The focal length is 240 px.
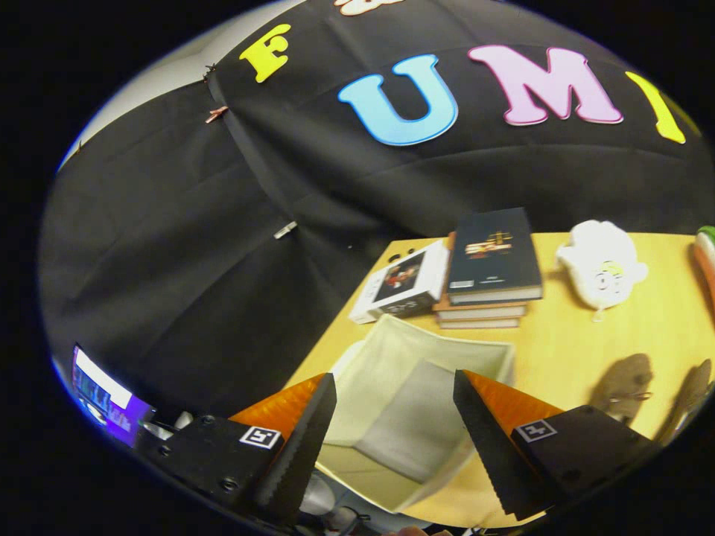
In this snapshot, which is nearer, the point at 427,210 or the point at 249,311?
the point at 427,210

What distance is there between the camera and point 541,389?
10.12 inches

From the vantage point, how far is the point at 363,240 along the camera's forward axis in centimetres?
99.7

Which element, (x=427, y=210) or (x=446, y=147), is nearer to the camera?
(x=446, y=147)

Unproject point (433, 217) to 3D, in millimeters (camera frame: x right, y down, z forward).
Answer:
(250, -199, 773)

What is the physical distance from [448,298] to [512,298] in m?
0.125

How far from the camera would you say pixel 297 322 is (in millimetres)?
1058

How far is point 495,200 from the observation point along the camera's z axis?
621 millimetres

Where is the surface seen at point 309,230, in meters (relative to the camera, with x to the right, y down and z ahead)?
(-0.220, -0.194, 1.081)

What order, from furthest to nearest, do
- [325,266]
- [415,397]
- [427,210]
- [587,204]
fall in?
1. [325,266]
2. [427,210]
3. [587,204]
4. [415,397]

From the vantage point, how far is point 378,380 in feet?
1.159

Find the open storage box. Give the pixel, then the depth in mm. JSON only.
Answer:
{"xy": [418, 403], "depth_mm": 346}

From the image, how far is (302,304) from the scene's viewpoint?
3.563ft

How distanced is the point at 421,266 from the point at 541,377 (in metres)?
0.373

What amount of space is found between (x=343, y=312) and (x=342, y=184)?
51.2 centimetres

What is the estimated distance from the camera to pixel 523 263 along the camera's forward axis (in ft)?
1.150

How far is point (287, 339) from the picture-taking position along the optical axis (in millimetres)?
1013

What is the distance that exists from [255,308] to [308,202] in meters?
0.550
